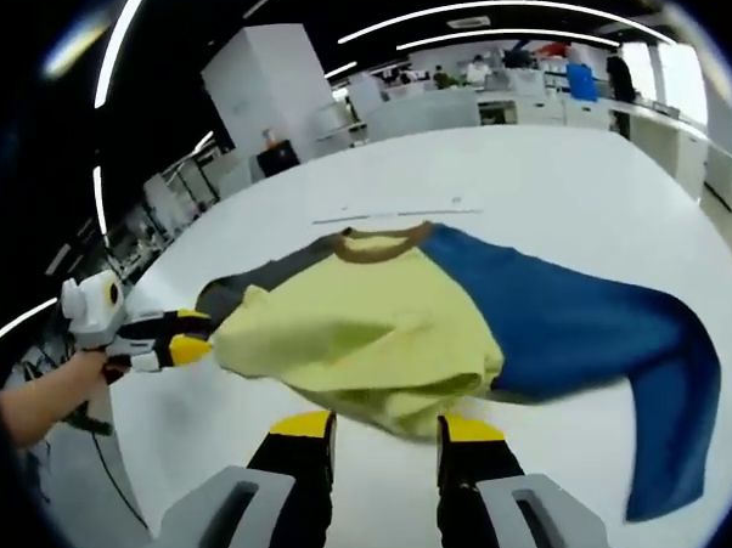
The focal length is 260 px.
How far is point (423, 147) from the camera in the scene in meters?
0.651

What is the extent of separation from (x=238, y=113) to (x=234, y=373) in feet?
10.428

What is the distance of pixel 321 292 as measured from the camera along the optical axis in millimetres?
283

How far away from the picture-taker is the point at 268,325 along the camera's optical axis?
0.222 m

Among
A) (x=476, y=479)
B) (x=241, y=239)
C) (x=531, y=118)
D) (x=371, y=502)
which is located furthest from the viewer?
(x=531, y=118)

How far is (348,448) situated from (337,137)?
9.816 feet

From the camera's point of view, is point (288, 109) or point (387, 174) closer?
point (387, 174)

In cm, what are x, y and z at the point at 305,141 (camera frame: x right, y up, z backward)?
(-65.8, 143.5, -247.3)

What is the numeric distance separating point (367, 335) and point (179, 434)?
261mm

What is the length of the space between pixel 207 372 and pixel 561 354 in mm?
362

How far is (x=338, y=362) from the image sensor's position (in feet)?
0.622

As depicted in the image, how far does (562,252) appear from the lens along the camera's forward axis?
20.3 centimetres

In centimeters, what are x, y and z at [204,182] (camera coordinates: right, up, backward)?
(-361.3, 210.8, -472.2)

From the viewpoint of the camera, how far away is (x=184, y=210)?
4.449 metres

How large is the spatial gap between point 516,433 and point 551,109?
2.178 m

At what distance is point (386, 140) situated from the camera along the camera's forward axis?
0.923 meters

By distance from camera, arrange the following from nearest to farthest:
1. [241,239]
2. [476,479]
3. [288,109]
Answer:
[476,479]
[241,239]
[288,109]

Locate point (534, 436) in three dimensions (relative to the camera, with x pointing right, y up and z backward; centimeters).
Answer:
(9.9, -9.5, -10.6)

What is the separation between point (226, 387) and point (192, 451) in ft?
0.287

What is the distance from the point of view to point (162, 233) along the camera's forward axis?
406.0 cm

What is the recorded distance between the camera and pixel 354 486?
0.122m

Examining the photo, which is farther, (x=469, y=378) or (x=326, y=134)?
(x=326, y=134)

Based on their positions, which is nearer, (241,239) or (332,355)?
(332,355)
